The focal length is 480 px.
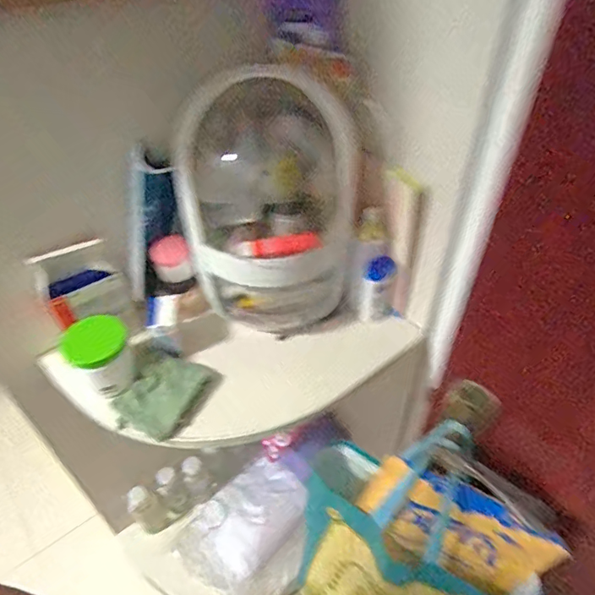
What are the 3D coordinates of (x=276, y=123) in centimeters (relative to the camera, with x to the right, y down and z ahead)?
(-2.8, -23.2, 64.4)

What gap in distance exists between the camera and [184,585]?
1127mm

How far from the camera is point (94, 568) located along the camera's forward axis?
132.3 cm

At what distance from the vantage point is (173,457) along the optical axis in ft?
3.686

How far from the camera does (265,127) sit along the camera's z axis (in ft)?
2.106

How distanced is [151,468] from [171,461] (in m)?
0.045

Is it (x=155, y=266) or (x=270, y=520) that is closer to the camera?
(x=155, y=266)

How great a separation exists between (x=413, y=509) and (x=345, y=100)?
52.1 cm

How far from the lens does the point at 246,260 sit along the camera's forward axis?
0.682 metres

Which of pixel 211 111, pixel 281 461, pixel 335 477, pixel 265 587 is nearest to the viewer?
pixel 211 111

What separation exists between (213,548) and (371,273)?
82.2 centimetres

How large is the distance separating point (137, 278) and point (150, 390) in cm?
17.1

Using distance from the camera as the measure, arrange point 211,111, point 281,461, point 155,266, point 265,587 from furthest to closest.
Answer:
point 281,461 → point 265,587 → point 155,266 → point 211,111

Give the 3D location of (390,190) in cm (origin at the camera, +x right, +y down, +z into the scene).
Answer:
(13.2, -15.2, 68.6)

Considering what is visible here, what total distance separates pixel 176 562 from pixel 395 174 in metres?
1.036

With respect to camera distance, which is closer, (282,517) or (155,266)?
(155,266)

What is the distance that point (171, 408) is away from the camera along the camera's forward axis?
26.80 inches

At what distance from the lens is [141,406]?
70.0 cm

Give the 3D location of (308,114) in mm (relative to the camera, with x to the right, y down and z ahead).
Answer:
(15, -246, 647)

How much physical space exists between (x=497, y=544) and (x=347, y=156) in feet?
1.697

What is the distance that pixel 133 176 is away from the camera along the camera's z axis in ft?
2.207

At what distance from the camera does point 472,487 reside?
0.508 m

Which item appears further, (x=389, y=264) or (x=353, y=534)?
(x=389, y=264)
